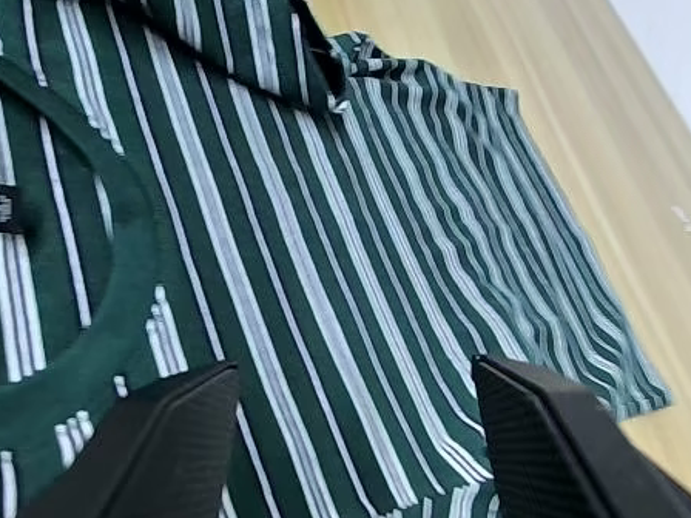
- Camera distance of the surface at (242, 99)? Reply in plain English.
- About 24.3 cm from the camera.
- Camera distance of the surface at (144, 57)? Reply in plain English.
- About 22.2 cm from the camera.
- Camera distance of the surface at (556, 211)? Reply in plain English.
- About 35.3 cm from the camera.
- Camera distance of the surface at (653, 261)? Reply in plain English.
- About 39.8 cm from the camera.
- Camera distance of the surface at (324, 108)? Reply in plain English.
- About 27.0 cm from the camera.
